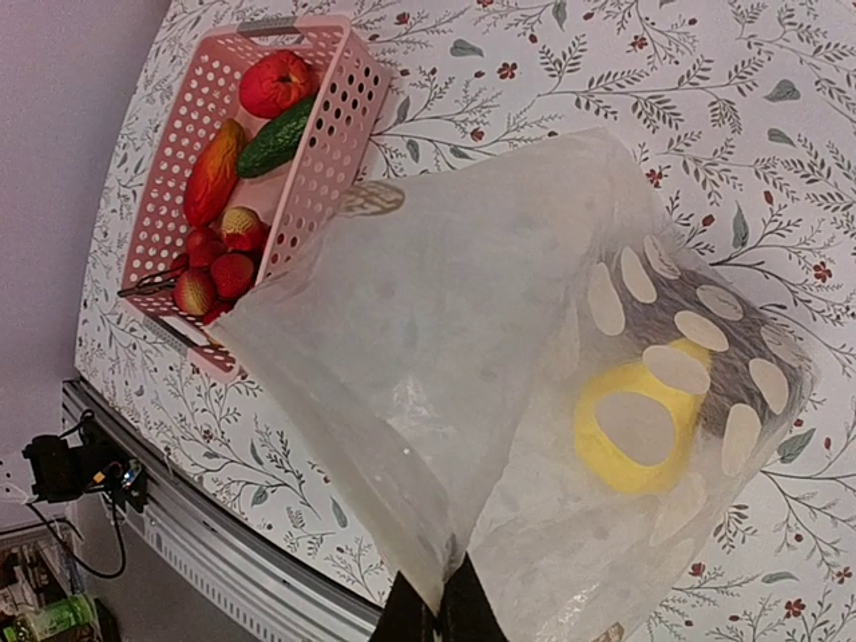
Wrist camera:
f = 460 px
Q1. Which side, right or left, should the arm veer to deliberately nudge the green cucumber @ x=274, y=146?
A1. Left

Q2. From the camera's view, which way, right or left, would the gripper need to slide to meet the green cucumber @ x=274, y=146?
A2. Left

